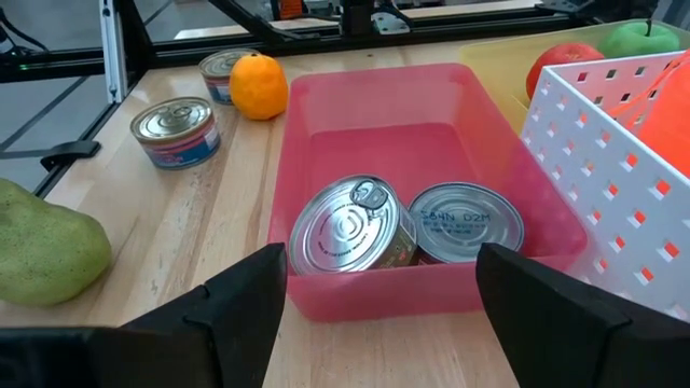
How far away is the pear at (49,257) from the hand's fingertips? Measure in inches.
About 10.1 inches
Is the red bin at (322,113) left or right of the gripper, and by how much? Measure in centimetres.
Left by 3.9 centimetres
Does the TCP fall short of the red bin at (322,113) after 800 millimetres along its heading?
No
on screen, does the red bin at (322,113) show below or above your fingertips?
Above
